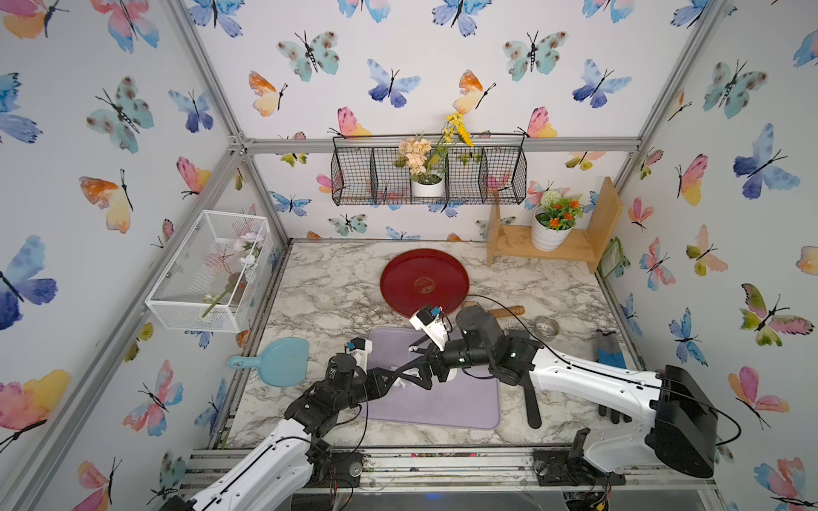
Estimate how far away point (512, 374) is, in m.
0.56
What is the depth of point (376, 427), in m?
0.82
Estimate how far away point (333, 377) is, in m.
0.63
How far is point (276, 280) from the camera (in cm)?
117.5
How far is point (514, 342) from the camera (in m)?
0.62
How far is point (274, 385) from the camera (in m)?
0.88
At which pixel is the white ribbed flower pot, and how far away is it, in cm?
(544, 239), 105.9 cm
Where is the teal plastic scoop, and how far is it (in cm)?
(282, 361), 92.6 cm
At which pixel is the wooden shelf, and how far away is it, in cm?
(515, 242), 113.0 cm
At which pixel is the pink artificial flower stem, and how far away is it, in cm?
(249, 264), 72.0 cm
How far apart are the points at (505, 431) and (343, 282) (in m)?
0.68
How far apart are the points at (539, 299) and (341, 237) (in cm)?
76.9
